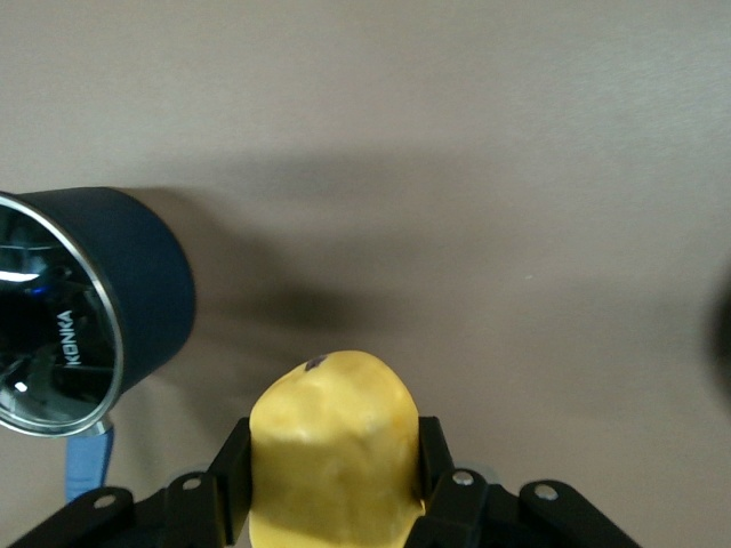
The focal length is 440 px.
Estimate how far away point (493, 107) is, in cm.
25.8
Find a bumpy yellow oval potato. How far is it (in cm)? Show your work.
Position in the image: (334, 427)
Endpoints: (252, 449), (417, 449)
Apparent size = 417 - 252 = 165 px
True size ≈ 5.0 cm
Depth = focal length * true size / apparent size = 440 * 5.0 / 165 = 13.3 cm
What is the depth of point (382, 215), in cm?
29.3
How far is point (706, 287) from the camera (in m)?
0.255
